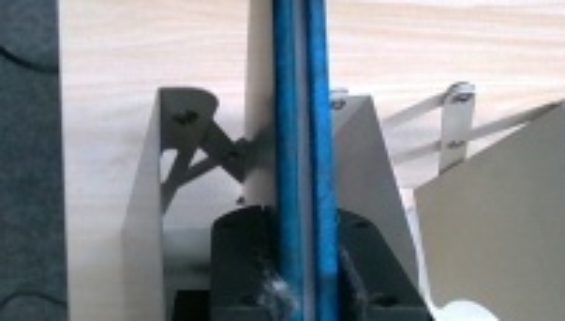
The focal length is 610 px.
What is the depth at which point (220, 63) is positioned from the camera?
1.362 ft

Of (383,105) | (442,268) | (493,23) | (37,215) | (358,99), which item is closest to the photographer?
(358,99)

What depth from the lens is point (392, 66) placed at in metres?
0.462

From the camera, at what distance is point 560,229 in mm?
281

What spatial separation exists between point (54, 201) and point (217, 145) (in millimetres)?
792

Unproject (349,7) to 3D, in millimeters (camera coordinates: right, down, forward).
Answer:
(49, -113, 471)

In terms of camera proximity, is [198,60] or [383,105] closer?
[198,60]

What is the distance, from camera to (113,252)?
347mm

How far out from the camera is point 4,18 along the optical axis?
1.063 m

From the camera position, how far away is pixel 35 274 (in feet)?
3.027

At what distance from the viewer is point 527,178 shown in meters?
0.302

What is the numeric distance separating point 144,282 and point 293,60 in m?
0.279

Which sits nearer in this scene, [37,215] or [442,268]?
[442,268]

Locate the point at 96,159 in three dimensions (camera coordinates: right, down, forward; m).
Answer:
(-0.113, -0.001, 0.365)

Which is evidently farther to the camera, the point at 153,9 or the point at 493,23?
the point at 493,23

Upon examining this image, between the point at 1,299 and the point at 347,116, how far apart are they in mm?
820

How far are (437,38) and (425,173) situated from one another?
117 millimetres

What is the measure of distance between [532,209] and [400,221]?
0.288 feet

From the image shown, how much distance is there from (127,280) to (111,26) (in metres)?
0.167

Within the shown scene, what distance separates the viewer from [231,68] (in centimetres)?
41.7

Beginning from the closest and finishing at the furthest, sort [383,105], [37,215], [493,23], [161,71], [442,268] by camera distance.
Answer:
[442,268] → [161,71] → [383,105] → [493,23] → [37,215]

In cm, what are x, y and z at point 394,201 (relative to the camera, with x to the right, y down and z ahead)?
(4.4, 1.7, 24.6)

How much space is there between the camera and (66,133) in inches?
14.33
